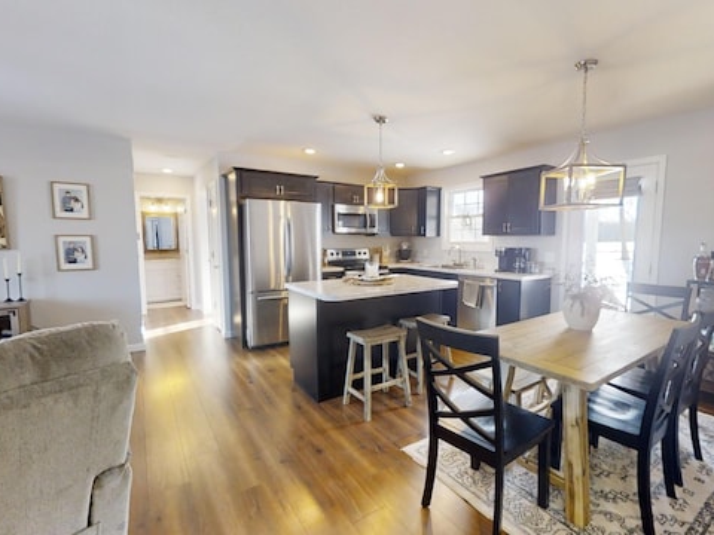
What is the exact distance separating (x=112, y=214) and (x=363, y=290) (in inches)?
123

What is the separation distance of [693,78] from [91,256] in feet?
18.2

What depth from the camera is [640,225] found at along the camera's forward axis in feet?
11.2

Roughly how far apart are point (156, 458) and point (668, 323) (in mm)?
3418

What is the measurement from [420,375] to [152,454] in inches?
78.6

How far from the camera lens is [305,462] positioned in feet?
7.47

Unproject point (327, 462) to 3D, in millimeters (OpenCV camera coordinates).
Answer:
(-163, 1177, 2263)

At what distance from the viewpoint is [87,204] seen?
13.6ft

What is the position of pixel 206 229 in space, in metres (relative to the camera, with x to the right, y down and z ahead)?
(-2.37, -0.60, 6.13)

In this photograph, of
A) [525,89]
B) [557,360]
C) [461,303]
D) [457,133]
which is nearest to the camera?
[557,360]

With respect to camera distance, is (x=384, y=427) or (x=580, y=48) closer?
(x=580, y=48)

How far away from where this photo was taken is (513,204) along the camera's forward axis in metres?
4.40

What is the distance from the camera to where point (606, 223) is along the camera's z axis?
372 centimetres

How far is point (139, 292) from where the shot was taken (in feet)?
14.5

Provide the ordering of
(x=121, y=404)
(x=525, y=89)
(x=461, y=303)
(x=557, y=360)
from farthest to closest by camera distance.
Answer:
(x=461, y=303)
(x=525, y=89)
(x=557, y=360)
(x=121, y=404)

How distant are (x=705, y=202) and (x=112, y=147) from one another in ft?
18.9

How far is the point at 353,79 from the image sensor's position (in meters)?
2.55

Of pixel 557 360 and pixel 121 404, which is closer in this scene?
pixel 121 404

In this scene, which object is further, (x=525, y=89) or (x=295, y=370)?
(x=295, y=370)

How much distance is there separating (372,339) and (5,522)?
202 cm

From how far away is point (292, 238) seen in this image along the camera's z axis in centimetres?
463

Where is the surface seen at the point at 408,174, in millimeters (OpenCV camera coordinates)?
(910, -1595, 6347)

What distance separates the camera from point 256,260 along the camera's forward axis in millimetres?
4436
